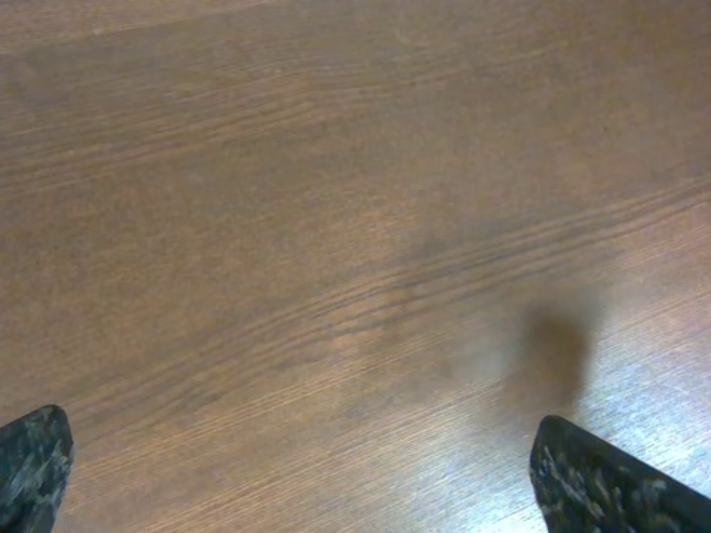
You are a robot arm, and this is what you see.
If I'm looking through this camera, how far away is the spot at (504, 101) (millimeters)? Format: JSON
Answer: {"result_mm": 426}
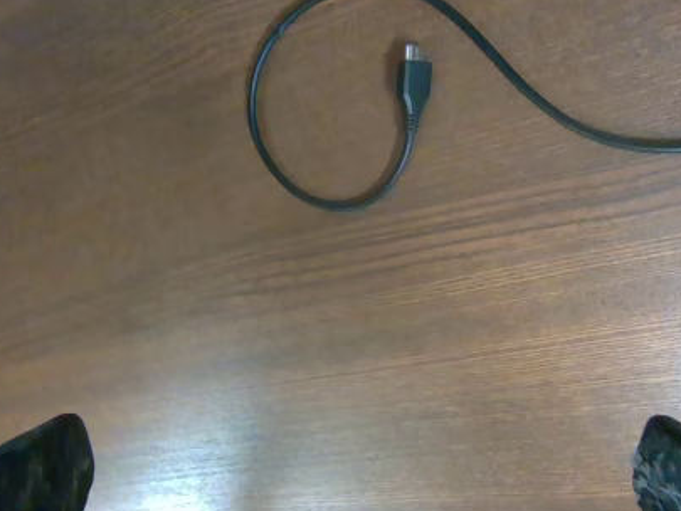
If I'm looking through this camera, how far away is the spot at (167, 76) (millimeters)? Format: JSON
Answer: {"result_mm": 408}
